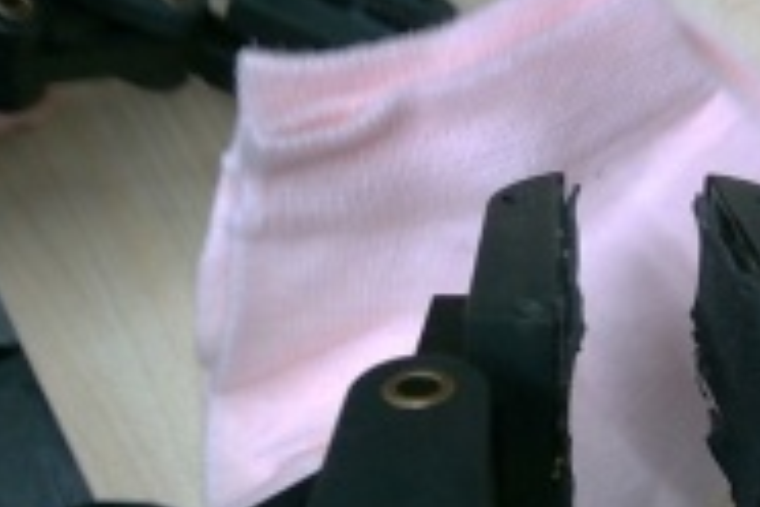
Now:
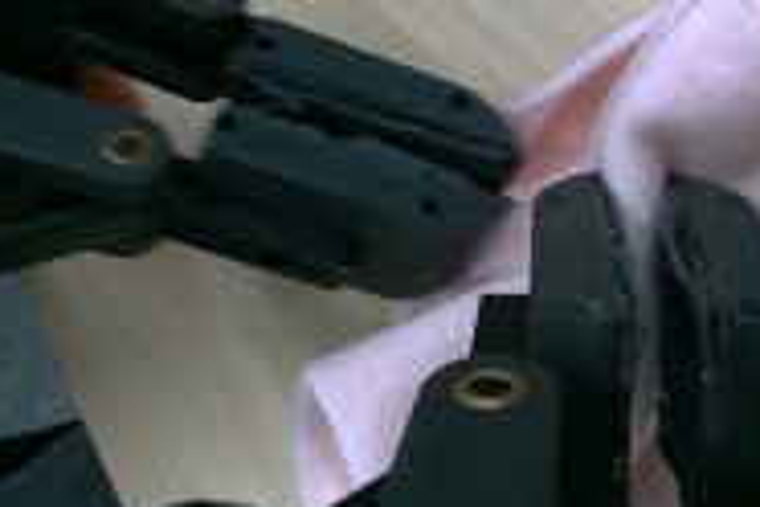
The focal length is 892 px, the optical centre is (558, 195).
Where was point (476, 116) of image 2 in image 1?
moved
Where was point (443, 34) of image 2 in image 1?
hidden
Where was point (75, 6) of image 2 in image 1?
moved
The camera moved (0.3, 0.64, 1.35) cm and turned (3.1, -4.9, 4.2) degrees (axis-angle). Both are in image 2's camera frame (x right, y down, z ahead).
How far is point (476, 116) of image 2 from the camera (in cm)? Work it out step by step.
Same point in image 1: it moved, so can't triangulate
Estimated depth ≈ 12.2 cm
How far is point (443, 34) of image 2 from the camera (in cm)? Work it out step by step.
Same point in image 1: hidden, so can't triangulate
Estimated depth ≈ 17.5 cm
